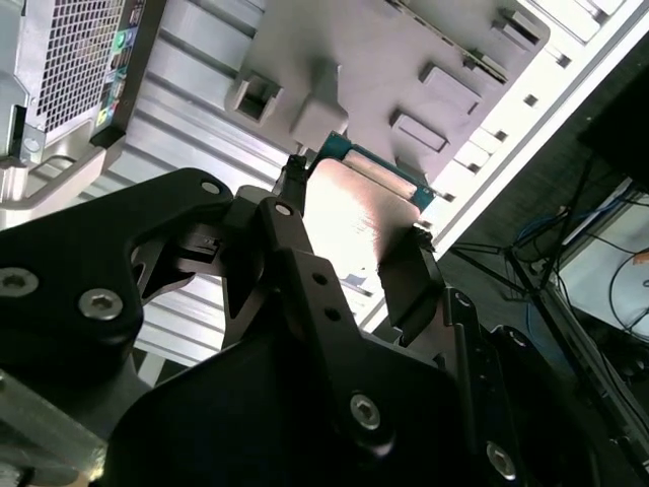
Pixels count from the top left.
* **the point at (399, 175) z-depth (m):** 0.141
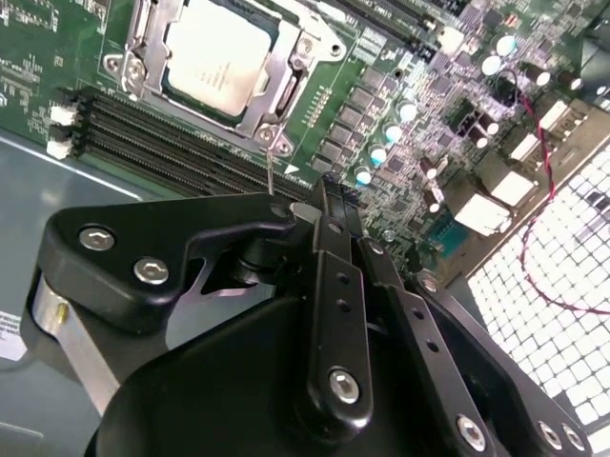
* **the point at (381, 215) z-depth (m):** 0.227
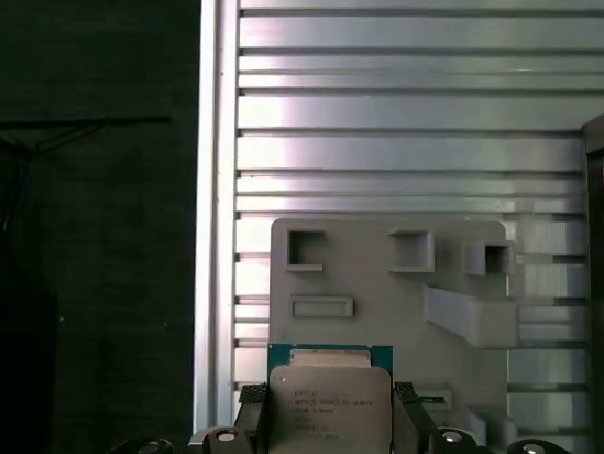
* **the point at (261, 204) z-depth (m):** 0.417
